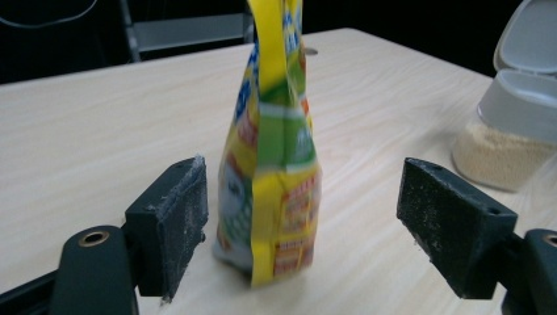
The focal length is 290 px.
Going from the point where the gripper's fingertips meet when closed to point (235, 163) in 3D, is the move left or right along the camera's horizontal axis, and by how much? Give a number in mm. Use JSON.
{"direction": "left", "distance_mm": 31}

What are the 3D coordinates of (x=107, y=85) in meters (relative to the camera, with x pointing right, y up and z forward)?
(-0.246, 0.103, 0.406)

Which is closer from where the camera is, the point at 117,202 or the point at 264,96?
the point at 264,96

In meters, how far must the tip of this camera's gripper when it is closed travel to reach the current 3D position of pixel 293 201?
0.036

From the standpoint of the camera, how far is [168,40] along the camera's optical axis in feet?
5.565

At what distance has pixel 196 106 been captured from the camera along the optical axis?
0.382m

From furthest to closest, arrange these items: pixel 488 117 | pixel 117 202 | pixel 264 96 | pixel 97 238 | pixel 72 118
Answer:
pixel 72 118 → pixel 488 117 → pixel 117 202 → pixel 264 96 → pixel 97 238

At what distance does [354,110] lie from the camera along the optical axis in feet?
1.354

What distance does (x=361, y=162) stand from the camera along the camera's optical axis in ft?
1.061

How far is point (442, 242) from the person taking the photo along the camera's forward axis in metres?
0.080

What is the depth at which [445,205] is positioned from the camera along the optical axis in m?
0.078

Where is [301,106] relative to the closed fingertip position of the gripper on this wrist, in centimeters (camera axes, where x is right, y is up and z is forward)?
(0.0, 2.9, 0.8)

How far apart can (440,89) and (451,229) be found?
0.508 metres

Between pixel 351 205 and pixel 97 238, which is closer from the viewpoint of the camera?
pixel 97 238

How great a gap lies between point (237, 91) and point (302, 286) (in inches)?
11.99

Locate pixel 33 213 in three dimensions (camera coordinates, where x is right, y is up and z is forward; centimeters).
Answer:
(-20.2, -4.6, 23.3)

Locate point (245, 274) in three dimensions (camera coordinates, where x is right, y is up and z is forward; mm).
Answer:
(-25, -86, 209)

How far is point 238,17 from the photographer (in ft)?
6.185

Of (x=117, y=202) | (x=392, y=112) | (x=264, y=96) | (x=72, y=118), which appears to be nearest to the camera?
(x=264, y=96)

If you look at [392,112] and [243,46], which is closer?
[392,112]

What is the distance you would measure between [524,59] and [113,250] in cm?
39.8

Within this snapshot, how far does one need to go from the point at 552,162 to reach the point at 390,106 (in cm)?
20.8

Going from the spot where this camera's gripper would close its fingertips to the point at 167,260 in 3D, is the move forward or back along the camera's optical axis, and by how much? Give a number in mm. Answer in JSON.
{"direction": "back", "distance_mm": 45}

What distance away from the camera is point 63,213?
23.5cm

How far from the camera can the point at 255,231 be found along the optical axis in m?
0.156

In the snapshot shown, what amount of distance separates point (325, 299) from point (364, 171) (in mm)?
153
